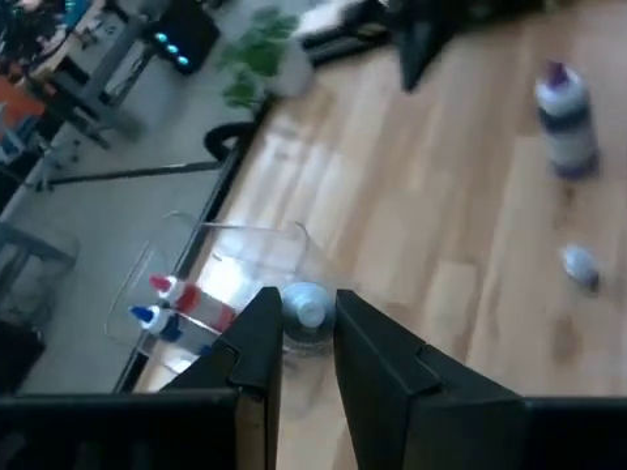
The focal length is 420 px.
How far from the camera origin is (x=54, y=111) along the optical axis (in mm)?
3429

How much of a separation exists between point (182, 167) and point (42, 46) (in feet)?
5.578

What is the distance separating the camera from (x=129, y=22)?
3.467m

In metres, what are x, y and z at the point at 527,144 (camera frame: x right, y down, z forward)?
(0.206, -0.088, 0.427)

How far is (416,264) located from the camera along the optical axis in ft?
1.389

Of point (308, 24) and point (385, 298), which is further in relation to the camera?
point (308, 24)

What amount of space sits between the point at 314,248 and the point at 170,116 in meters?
3.087

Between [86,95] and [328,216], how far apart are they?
3645 millimetres

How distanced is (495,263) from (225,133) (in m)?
0.491

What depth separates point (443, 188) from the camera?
453 millimetres

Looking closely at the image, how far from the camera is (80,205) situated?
330.2 cm

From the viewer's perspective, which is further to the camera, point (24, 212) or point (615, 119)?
point (24, 212)

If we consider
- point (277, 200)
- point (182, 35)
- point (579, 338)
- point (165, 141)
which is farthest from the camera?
point (182, 35)

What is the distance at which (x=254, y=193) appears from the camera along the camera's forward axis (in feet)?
2.071

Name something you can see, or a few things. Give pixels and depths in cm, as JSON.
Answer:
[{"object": "small white-capped bottle", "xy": [306, 304], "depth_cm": 9.7}]

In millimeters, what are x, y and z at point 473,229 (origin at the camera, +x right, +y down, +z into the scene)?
(149, -5, 411)

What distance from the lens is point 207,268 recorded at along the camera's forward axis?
0.600 m

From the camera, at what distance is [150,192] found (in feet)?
8.981
